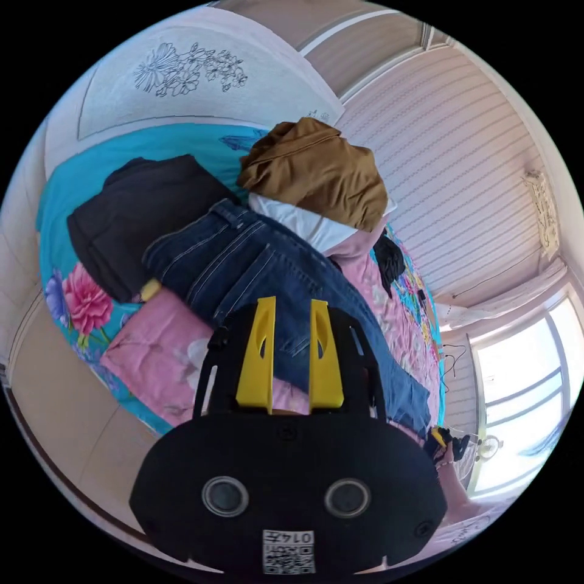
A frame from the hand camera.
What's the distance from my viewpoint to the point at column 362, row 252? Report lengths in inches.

16.1 inches

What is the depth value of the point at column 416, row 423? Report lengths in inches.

18.9 inches

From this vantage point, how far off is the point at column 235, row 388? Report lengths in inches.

2.5 inches

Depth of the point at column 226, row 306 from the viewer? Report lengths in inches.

7.8 inches

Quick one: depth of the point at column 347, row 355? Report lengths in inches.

3.1 inches

